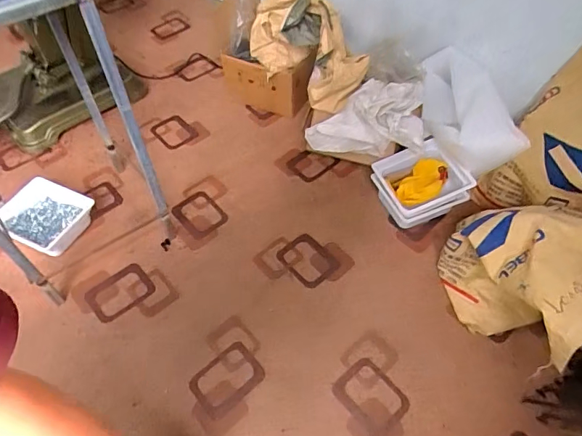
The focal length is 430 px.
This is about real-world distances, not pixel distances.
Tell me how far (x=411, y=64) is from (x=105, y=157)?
1170 mm

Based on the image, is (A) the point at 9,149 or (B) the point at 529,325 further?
(A) the point at 9,149

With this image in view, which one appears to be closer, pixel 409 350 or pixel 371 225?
pixel 409 350

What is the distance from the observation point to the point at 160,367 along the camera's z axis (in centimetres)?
118.7

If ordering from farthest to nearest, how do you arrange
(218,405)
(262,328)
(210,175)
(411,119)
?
(210,175), (411,119), (262,328), (218,405)

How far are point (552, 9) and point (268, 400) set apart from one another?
56.66 inches

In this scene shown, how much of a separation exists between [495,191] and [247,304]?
892 mm

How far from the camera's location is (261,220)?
59.51 inches

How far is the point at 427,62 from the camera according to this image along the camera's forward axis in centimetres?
151.3

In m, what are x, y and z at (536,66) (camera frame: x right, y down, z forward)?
(0.786, -0.485, 1.368)

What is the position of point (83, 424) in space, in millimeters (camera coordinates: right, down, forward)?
(-147, 146, 301)

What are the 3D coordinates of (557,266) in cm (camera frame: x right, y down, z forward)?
(64.3, 11.7, 102.9)

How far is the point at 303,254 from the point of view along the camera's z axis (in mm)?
1417

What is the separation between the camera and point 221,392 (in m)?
1.164

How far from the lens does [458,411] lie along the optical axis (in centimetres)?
112.6

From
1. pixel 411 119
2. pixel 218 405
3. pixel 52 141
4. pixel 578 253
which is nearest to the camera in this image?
pixel 578 253

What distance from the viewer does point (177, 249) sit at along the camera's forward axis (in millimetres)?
1450

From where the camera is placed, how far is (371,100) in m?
1.416

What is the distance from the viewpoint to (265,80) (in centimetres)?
168.6

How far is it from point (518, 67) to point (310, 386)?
1192 mm

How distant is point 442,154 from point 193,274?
0.912m

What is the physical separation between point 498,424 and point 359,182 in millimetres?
840

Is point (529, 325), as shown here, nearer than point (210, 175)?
Yes
